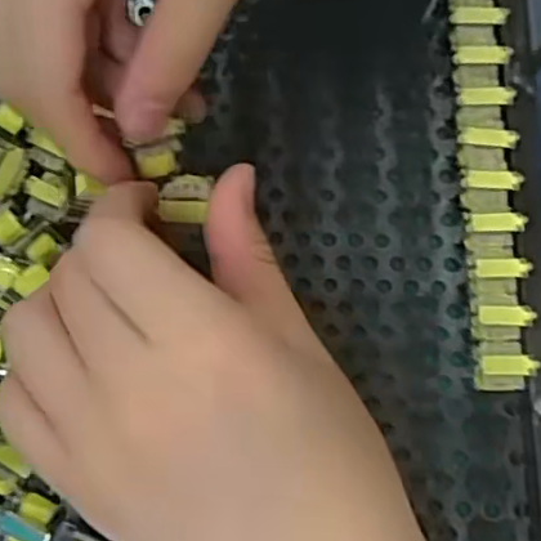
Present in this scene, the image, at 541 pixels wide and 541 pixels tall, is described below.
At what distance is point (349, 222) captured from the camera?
298 mm

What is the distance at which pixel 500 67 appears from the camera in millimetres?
299

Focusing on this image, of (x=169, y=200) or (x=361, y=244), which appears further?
(x=361, y=244)

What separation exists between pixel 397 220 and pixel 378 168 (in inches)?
0.87

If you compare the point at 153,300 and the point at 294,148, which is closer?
the point at 153,300

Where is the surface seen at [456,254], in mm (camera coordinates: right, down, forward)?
(70, -7, 298)

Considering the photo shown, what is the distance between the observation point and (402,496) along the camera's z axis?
0.214m

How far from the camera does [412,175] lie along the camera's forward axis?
0.304m

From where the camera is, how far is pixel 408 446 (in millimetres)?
285

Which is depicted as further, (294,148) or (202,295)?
(294,148)

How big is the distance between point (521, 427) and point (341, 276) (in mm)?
82

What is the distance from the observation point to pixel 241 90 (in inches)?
11.85

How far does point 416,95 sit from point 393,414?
127 millimetres

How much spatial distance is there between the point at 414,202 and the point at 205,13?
0.127 meters

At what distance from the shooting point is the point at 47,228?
0.875 feet

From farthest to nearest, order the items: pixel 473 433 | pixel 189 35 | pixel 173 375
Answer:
pixel 473 433, pixel 189 35, pixel 173 375

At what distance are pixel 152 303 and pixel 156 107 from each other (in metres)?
0.065

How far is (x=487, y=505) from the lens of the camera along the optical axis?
11.16 inches

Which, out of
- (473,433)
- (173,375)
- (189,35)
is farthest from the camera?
(473,433)

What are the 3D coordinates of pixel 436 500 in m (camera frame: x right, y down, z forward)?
(0.057, 0.080, 0.282)

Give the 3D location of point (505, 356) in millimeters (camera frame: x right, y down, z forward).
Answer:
(80, 29, 277)

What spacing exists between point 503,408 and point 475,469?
24 mm

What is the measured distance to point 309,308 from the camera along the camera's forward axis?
288mm
